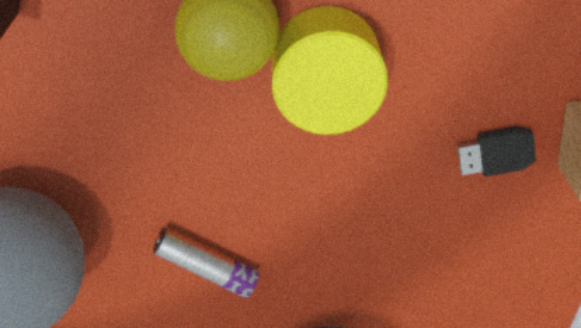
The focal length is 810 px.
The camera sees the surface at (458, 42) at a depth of 33 centimetres.
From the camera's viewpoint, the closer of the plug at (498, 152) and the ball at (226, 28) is the ball.
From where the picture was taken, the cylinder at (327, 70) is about 31 centimetres away.
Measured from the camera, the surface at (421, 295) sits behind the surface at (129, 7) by 8 centimetres.
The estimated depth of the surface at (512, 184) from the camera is 37 centimetres.
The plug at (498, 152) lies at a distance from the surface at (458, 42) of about 5 centimetres.
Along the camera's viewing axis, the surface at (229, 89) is 34 centimetres out.
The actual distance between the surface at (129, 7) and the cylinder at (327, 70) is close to 8 centimetres.
